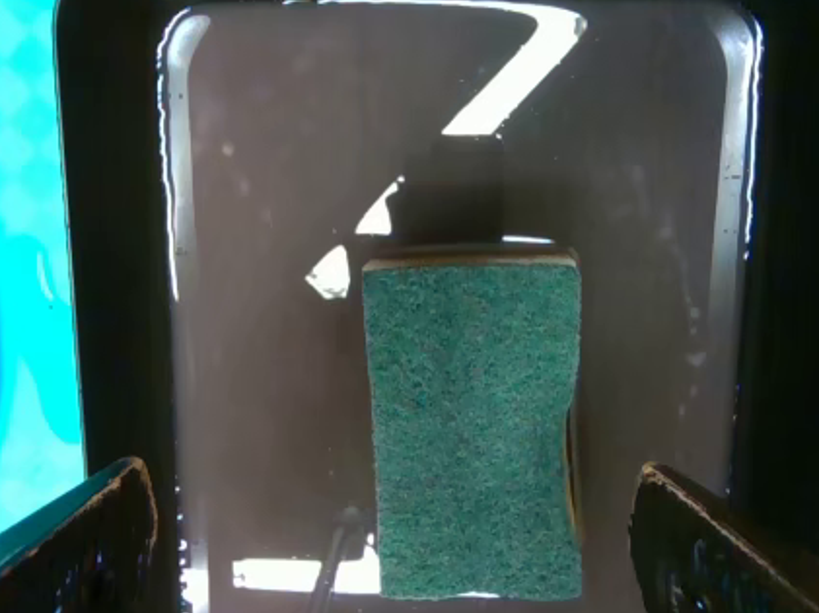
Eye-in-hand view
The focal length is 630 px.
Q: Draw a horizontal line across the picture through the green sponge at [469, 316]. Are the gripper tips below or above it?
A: below
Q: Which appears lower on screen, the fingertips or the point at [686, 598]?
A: the point at [686, 598]
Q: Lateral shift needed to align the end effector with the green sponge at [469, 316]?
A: 2.0 centimeters right
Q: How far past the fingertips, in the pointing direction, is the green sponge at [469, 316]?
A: 6.7 centimeters
